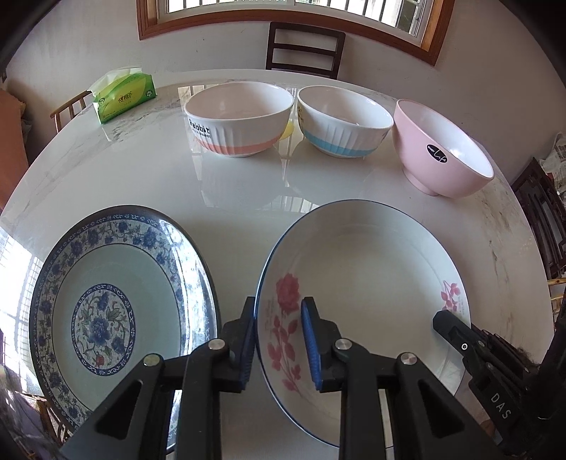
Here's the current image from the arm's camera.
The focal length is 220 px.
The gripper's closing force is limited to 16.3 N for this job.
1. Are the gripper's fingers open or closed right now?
The gripper is open, with its black fingers spread apart.
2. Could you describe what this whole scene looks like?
A black gripper reaches over a glossy, pale table set with two large decorated plates and three bowls. A green pack of tissues sits toward the back left. Behind the table there are dark chairs and a wood-framed window.
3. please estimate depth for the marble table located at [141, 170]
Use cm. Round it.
Around 20 cm
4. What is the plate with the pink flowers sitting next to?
It is next to the plate with the blue floral pattern, on its right.
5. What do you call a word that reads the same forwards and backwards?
A palindrome
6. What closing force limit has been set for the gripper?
The closing force is limited to 16.3 N.
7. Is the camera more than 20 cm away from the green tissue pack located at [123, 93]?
Yes
